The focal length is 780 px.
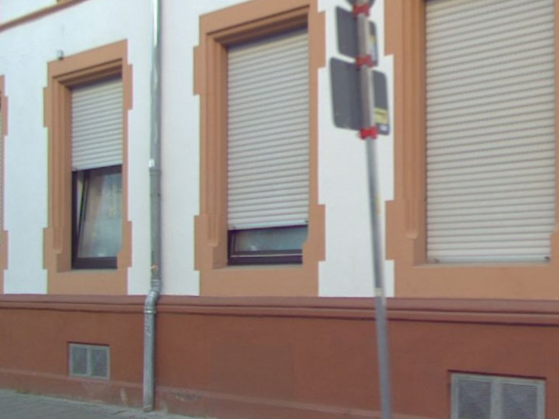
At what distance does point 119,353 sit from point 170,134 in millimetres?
2408

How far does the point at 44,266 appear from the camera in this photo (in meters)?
9.88

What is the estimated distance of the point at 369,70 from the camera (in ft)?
12.6

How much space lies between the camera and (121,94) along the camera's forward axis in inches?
369

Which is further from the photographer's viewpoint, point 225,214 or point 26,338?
point 26,338

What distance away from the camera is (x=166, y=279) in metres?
8.38

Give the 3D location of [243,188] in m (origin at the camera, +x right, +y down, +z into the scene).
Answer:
(-0.35, -0.19, 7.95)

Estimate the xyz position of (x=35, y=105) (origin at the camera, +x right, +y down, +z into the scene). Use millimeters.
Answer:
(-2993, -1245, 10167)

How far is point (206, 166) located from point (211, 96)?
693 millimetres

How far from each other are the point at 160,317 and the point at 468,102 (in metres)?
3.90

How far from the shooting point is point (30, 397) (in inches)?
382

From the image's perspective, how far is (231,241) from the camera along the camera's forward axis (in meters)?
8.12

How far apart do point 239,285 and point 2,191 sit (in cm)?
445

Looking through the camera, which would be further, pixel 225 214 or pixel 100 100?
pixel 100 100

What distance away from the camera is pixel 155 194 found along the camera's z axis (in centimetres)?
842

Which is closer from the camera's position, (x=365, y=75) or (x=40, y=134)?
(x=365, y=75)

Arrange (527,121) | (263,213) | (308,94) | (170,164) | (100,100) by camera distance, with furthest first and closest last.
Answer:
(100,100) > (170,164) > (263,213) > (308,94) > (527,121)

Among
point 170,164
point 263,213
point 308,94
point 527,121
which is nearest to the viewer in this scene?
point 527,121

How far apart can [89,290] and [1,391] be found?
2.09 m

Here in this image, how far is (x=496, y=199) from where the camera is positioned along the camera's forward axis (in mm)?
6026

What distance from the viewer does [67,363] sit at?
9.44 meters

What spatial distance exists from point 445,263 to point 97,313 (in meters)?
4.44

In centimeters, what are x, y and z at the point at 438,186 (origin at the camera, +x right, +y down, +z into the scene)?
(133, -19, 641)
